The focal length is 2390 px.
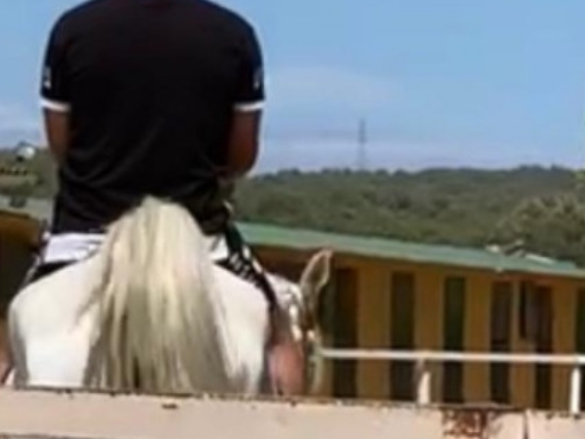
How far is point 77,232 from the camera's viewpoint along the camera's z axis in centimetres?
539

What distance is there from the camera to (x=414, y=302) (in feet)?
120

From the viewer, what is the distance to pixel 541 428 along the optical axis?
418 cm

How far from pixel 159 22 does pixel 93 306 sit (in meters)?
0.73

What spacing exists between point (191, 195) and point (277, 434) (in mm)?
1072

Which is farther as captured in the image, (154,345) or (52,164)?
(52,164)

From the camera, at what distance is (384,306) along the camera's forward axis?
116 feet

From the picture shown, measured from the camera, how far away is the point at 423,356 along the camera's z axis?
82.7ft

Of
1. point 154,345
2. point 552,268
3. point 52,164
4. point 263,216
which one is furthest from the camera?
point 263,216

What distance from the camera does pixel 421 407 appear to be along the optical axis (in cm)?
432

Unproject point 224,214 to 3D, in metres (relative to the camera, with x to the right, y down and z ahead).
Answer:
(-0.16, -0.01, 5.49)

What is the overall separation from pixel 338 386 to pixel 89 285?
26.1 m

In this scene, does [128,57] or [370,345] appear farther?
[370,345]

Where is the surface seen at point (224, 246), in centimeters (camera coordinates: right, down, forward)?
(-15, 6, 539)

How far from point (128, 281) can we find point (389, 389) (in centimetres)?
2750

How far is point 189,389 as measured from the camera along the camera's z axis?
16.2 feet

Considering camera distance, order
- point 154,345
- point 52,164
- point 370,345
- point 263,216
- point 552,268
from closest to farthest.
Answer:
point 154,345 → point 52,164 → point 370,345 → point 552,268 → point 263,216

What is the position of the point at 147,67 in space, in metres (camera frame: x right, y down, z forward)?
(-0.32, -0.34, 5.37)

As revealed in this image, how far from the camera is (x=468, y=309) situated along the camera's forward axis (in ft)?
125

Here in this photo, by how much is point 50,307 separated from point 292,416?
2.90 feet

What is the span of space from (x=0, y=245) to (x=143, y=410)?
2394 centimetres

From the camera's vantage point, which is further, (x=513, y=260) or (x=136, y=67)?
(x=513, y=260)

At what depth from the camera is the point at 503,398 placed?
116 ft
